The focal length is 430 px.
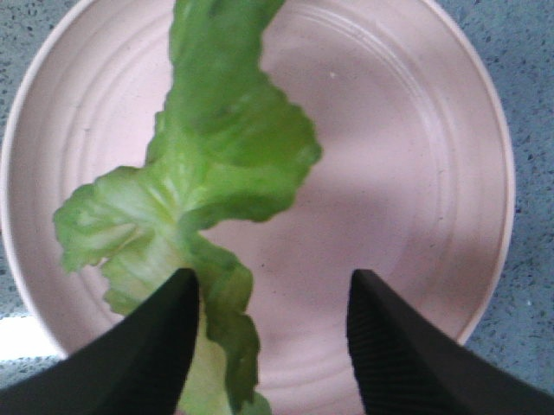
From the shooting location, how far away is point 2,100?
7.17 inches

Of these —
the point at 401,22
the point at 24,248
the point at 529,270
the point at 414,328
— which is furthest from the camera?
the point at 529,270

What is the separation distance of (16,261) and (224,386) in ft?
0.29

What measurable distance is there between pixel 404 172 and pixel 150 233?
4.55 inches

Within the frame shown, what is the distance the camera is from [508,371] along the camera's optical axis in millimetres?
202

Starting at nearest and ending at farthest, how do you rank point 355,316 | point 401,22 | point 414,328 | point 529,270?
point 414,328 → point 355,316 → point 401,22 → point 529,270

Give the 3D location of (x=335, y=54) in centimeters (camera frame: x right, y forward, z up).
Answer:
(2.5, 18.7, 6.1)

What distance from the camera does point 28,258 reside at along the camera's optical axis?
0.518 ft

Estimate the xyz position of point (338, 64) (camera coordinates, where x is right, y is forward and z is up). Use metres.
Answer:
(0.026, 0.188, 0.057)

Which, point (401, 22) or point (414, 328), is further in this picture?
point (401, 22)

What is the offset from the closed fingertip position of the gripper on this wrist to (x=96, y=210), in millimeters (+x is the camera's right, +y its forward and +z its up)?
(-54, 8, 25)

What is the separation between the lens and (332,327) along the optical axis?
185 millimetres

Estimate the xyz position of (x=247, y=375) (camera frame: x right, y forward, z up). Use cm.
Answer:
(-0.8, 12.1, -5.1)

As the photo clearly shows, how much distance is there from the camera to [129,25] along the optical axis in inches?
6.74

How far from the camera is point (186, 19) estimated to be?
116 millimetres

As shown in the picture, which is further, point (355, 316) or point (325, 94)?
point (325, 94)

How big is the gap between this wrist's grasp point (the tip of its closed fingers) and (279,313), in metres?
0.07

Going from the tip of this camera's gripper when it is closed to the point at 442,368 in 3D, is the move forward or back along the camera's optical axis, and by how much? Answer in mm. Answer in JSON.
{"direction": "back", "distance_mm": 48}

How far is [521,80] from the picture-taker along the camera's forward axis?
0.21 metres

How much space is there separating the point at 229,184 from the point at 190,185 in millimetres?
12

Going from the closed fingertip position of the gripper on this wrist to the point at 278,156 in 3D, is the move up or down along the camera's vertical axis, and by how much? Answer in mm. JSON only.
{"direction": "up", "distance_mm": 39}

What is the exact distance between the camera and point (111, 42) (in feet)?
0.56

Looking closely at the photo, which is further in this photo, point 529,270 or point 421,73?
point 529,270

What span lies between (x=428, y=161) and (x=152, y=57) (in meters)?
0.12

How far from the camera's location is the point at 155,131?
0.13 metres

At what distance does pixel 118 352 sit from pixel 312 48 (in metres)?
0.15

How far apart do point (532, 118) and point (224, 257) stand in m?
0.17
